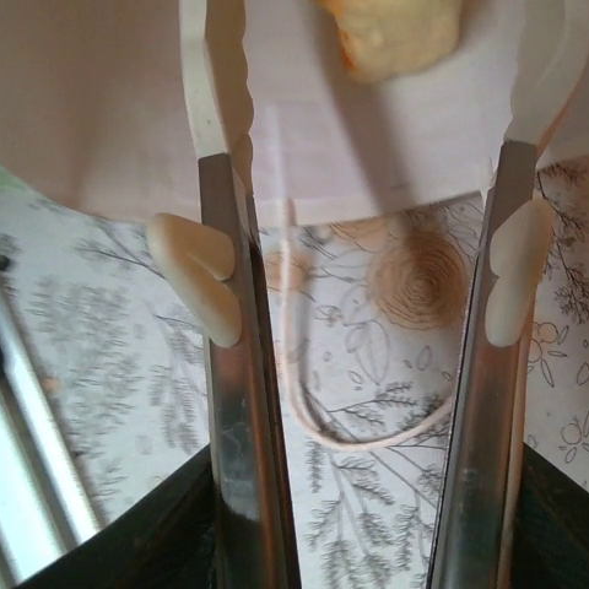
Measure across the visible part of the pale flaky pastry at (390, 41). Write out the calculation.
Physical span ≈ 4.4 cm
Edges: (341, 41), (457, 41)
Span in the image = 457 − 341 = 116 px
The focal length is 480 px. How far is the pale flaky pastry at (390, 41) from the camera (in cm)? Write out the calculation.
Depth = focal length × physical span ÷ span in the image = 480 × 4.4 ÷ 116 = 18.2 cm
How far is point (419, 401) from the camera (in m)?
0.191
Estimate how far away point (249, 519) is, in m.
0.069
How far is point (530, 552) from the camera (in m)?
0.054
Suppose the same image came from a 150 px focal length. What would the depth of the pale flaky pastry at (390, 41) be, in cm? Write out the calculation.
Depth = focal length × physical span ÷ span in the image = 150 × 4.4 ÷ 116 = 5.7 cm
